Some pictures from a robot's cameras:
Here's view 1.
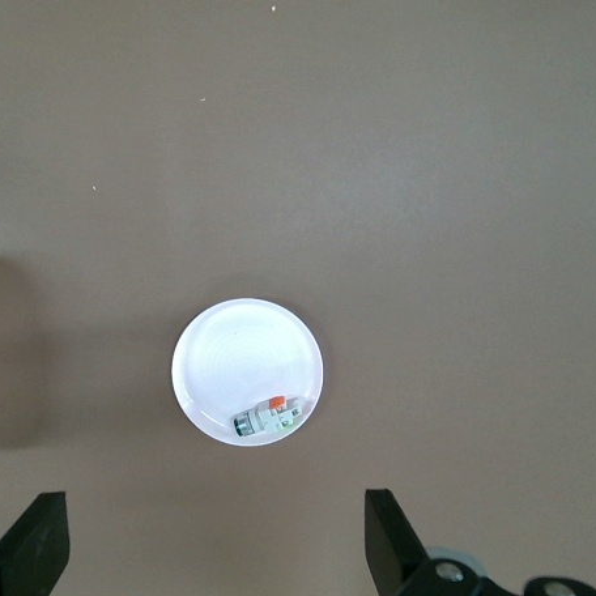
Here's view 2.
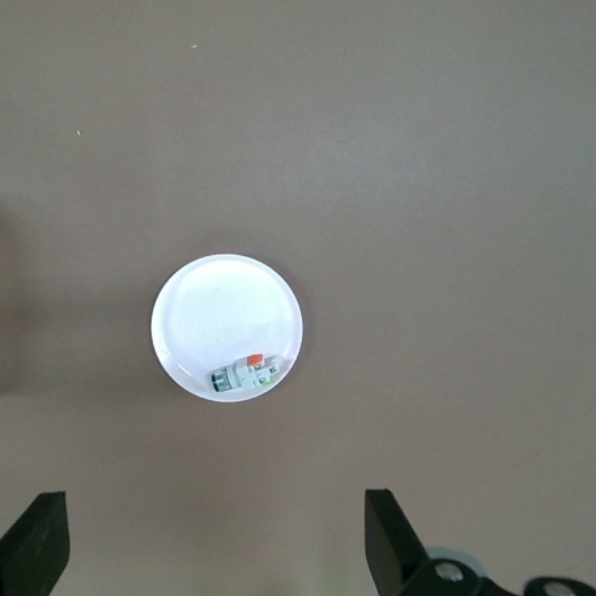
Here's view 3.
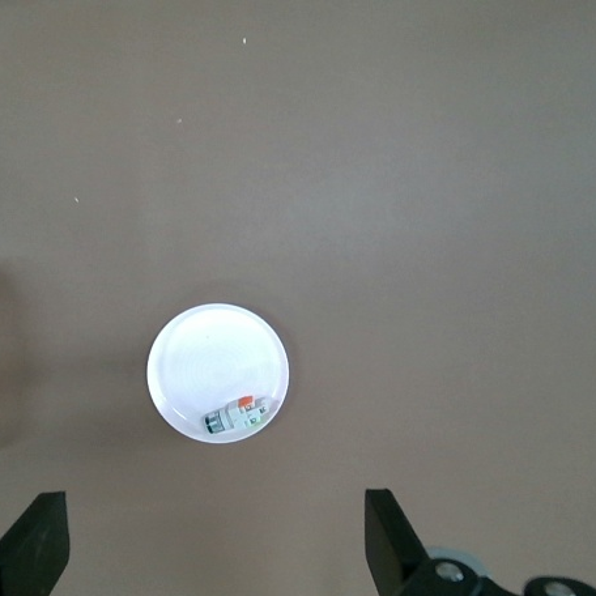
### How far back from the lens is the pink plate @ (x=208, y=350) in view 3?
67.1 centimetres

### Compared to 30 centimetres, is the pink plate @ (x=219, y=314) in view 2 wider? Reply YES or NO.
NO

